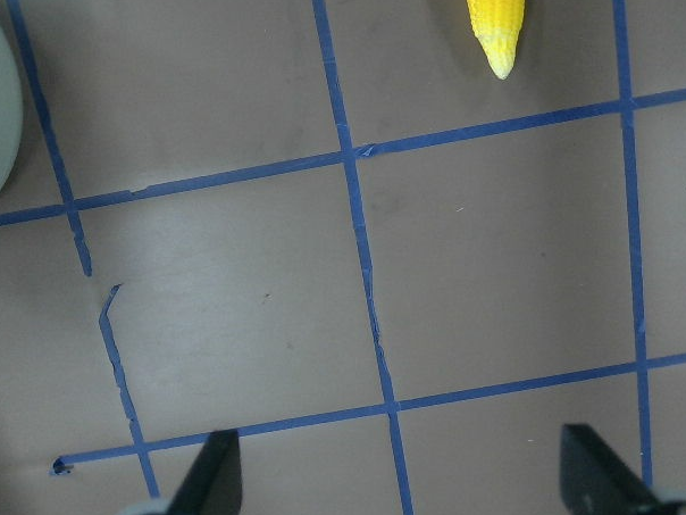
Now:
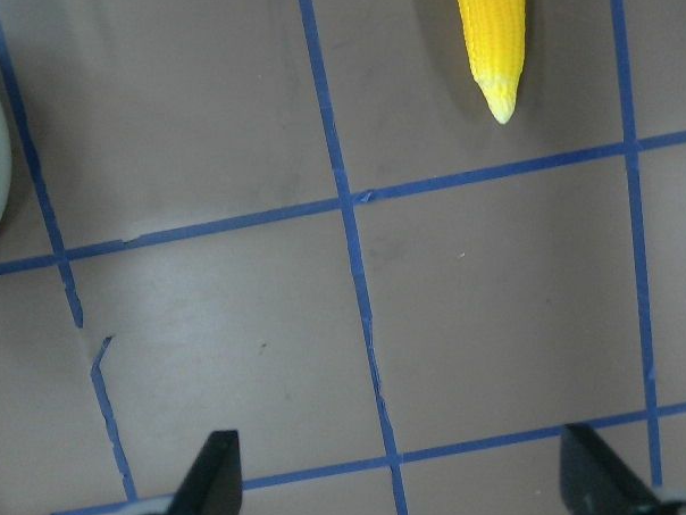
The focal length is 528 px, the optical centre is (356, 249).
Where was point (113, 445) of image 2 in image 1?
[120, 391]
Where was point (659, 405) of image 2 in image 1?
[648, 357]
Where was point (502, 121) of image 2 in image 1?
[501, 76]
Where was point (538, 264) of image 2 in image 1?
[534, 219]
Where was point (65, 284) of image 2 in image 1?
[74, 233]
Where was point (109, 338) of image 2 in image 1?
[117, 286]
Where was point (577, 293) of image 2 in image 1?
[571, 248]
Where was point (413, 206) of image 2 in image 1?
[414, 160]
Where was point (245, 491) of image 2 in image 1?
[247, 437]
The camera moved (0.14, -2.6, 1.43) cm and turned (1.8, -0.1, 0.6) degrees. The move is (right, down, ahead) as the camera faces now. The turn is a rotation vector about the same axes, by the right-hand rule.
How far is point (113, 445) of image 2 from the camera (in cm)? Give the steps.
In image 1: (120, 391)
Lens distortion: small
Corrected for the turn = (120, 391) rotated by (-1.8, 0.1, -0.6) degrees = (121, 411)
Shift in y = 411 - 445 = -34 px
Pixels from centre = 411 - 249 = 162 px
Depth = (focal length * move down - pixels from centre * move ahead) / shift = (528 * (-2.6) - 162 * 1.43) / (-34) = (-1372.8 - 231.66) / (-34) = -1604.46 / (-34) = 47.2 cm
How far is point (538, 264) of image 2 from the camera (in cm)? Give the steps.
In image 1: (534, 219)
Lens distortion: small
Corrected for the turn = (534, 219) rotated by (-1.8, 0.1, -0.6) degrees = (535, 234)
Shift in y = 234 - 264 = -30 px
Pixels from centre = 234 - 249 = -15 px
Depth = (focal length * move down - pixels from centre * move ahead) / shift = (528 * (-2.6) - (-15) * 1.43) / (-30) = (-1372.8 - (-21.45)) / (-30) = -1351.35 / (-30) = 45.0 cm
